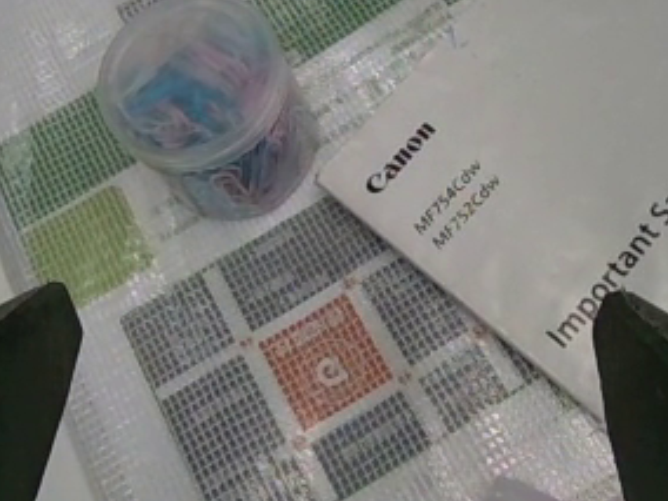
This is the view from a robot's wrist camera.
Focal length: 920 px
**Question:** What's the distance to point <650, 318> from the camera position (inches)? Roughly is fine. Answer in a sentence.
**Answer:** From the lens, point <650, 318> is about 5 in away.

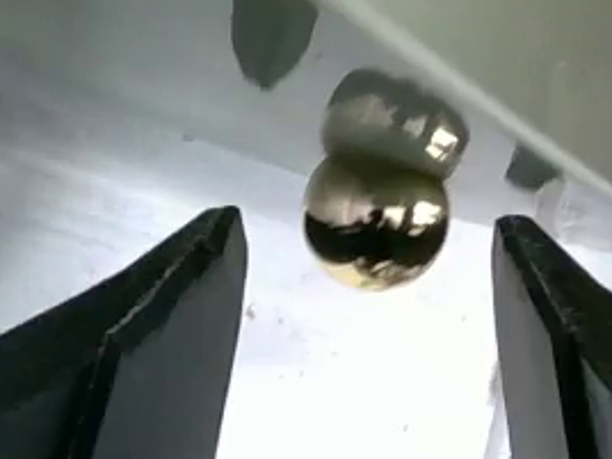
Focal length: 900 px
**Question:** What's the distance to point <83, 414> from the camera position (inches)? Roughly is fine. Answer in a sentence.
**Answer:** From the lens, point <83, 414> is about 3 in away.

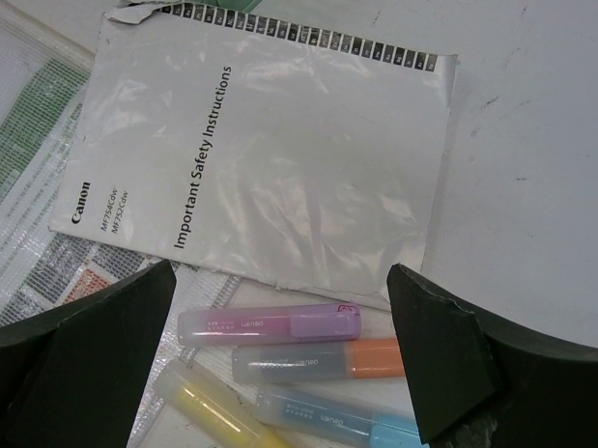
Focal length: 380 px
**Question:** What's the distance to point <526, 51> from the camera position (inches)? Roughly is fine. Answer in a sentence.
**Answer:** From the lens, point <526, 51> is about 11 in away.

